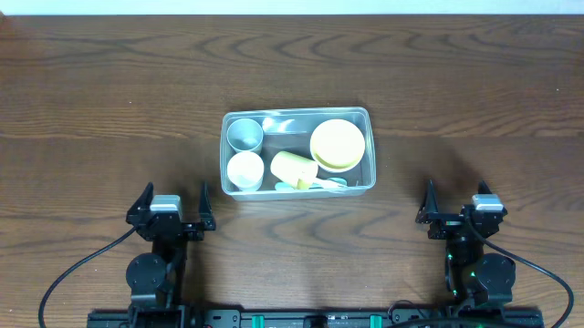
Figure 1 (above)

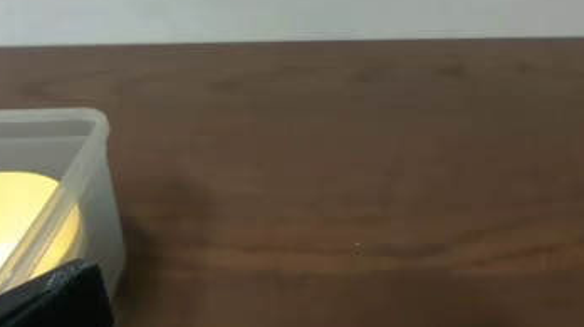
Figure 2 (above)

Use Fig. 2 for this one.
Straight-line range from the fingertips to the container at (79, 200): 8.7 inches.
